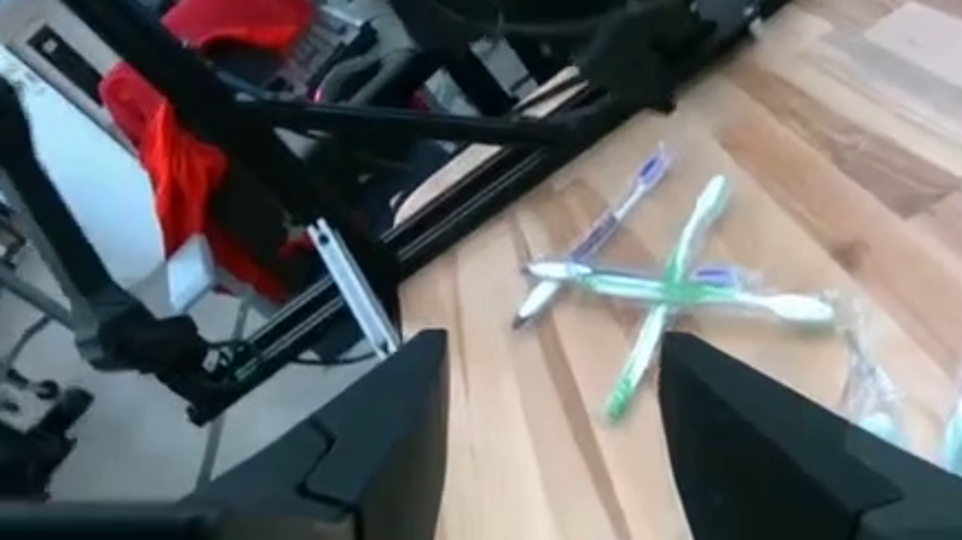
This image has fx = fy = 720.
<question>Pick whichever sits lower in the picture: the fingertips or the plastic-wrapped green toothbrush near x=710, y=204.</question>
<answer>the fingertips</answer>
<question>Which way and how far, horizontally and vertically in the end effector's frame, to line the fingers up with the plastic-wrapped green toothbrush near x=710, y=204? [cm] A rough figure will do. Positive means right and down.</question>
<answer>(+15, +10)</answer>
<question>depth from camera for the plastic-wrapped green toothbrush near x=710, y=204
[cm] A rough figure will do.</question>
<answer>51</answer>
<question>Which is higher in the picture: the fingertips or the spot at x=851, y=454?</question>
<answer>the fingertips</answer>
